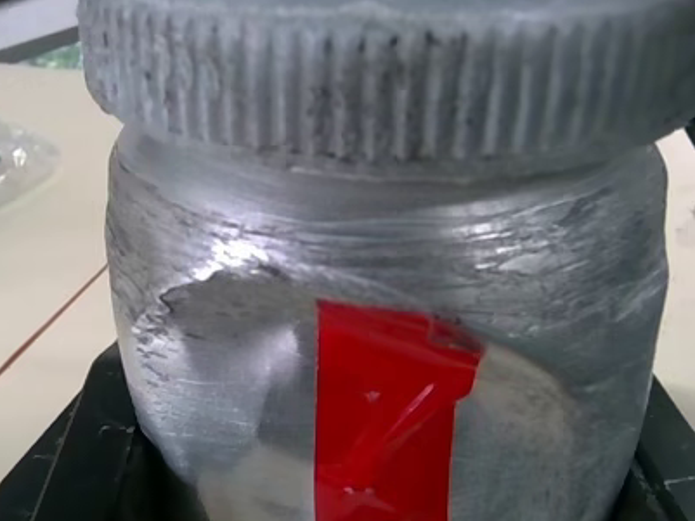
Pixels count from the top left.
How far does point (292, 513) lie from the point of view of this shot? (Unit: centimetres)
5.9 cm
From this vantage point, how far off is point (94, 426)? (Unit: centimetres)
6.4 cm
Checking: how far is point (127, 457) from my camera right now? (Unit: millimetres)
61 mm
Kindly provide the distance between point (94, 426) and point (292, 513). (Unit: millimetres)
21 mm
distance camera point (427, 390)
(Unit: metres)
0.055 m
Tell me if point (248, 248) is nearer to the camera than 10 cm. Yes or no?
yes
